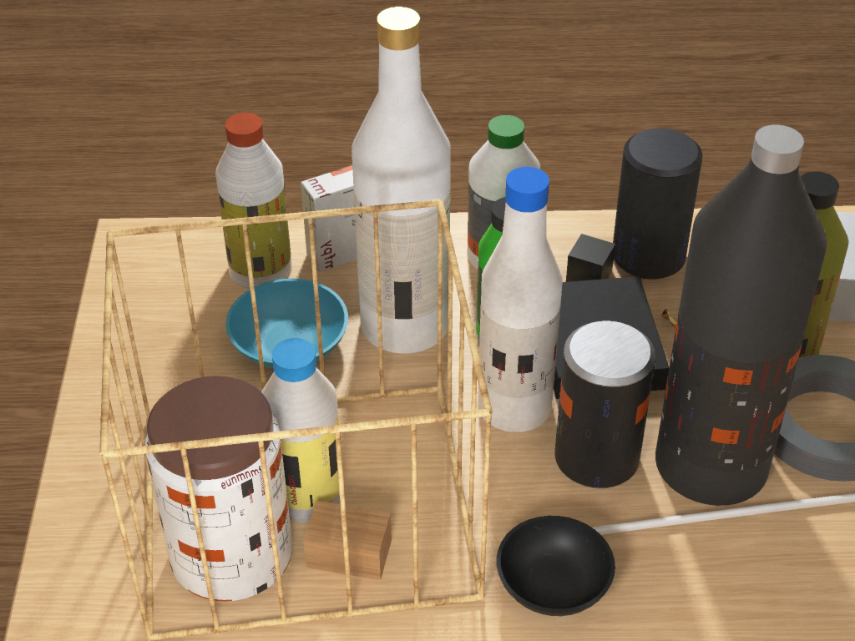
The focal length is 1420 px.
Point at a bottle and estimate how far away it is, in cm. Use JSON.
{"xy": [521, 309], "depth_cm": 103.2}
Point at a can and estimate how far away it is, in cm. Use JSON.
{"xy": [656, 202], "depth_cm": 118.9}
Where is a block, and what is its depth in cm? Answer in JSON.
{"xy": [361, 536], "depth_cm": 101.1}
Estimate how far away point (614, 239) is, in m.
1.254
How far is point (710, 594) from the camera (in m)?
1.015
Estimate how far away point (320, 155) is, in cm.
263.0
